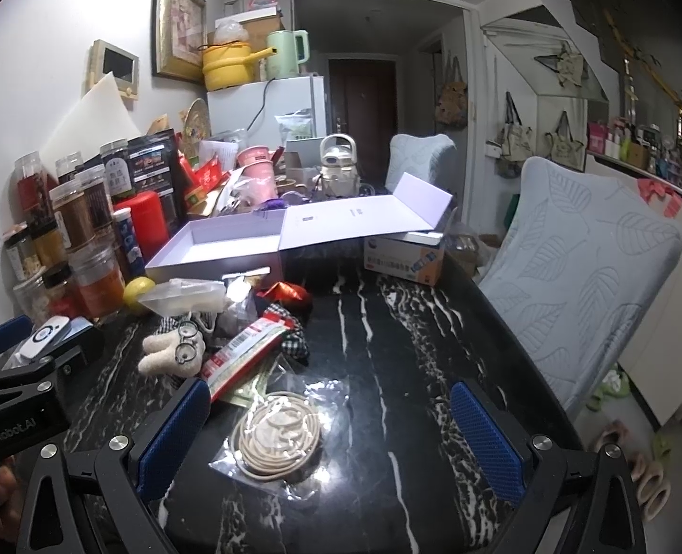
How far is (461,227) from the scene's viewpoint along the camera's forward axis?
204.0cm

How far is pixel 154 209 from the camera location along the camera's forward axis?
0.450m

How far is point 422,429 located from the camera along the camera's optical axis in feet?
0.714

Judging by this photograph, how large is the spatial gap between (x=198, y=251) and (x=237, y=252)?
0.327 feet

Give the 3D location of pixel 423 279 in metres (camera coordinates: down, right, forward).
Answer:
(0.002, 0.122, 0.419)

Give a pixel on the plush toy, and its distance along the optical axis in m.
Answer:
(173,351), 0.221 m

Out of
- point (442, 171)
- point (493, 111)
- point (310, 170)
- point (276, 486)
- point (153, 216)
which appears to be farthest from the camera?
point (493, 111)

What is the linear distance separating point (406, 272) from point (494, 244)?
6.683 ft

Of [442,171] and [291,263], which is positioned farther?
[442,171]

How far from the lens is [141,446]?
0.190 feet

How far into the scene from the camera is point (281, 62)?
3.246ft

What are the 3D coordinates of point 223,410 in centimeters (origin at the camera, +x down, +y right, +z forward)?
(12.4, -11.0, 23.7)

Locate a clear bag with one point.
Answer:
[279,437]

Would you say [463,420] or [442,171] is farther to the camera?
[442,171]

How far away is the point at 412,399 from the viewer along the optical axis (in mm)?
247

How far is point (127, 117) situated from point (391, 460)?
93.5cm

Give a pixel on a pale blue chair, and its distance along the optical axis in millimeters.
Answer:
(582, 291), 402 millimeters

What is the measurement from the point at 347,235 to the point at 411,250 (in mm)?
94

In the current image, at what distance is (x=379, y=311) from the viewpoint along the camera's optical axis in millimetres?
369

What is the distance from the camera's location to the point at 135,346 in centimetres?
30.9
